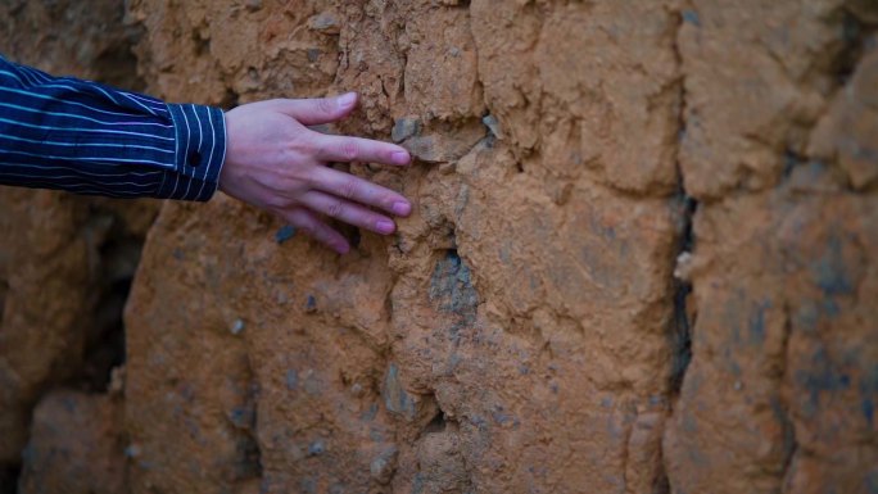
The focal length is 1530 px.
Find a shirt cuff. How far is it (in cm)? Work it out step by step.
Location: (195, 153)
Endpoints: (188, 199), (203, 105)
Apparent span = √((203 − 188)² + (199 − 105)²) = 95 px
Actual span ≈ 9.0 cm
Distance = focal length × actual span ÷ apparent span = 1530 × 9.0 ÷ 95 = 144.9 cm
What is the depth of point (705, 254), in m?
1.208
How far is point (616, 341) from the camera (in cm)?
126.9
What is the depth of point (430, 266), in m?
1.444
